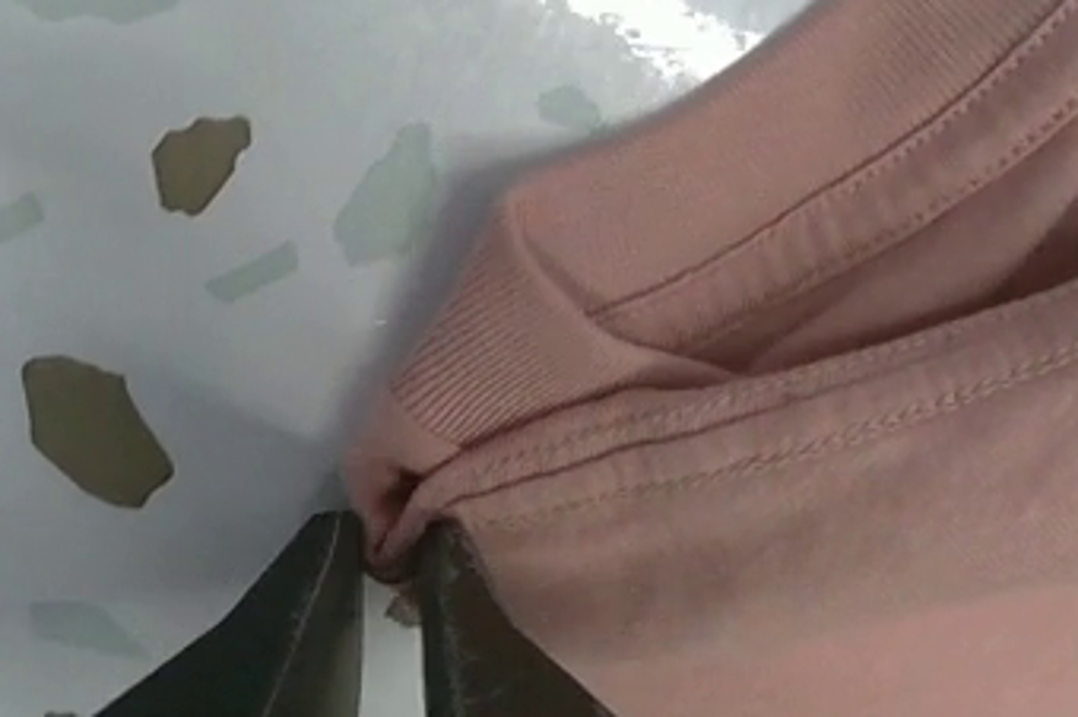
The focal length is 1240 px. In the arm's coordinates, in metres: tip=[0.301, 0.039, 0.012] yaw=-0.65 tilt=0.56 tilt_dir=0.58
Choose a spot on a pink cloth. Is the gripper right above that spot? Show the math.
Pink cloth: at (940, 417)
Where the gripper would land: (388, 540)
Gap right in the image ~ 0.063 m
Gap up in the image ~ 0.016 m
Image right, in the arm's axes = (cos(yaw), sin(yaw)) = (cos(-0.65), sin(-0.65)) = (0.796, -0.605)
Image up, in the arm's axes = (-sin(yaw), cos(yaw)) = (0.605, 0.796)
Move = gap right * image right + gap up * image up = 0.063 * (0.796, -0.605) + 0.016 * (0.605, 0.796) = (0.060, -0.025) m
Target = tip + move = (0.301, 0.039) + (0.060, -0.025) = (0.361, 0.014) m
Distance to move = sqrt(0.060**2 + (-0.025)**2) = 0.065 m
Lined up (within 0.02 m)? 0.065 >= 0.02, so no
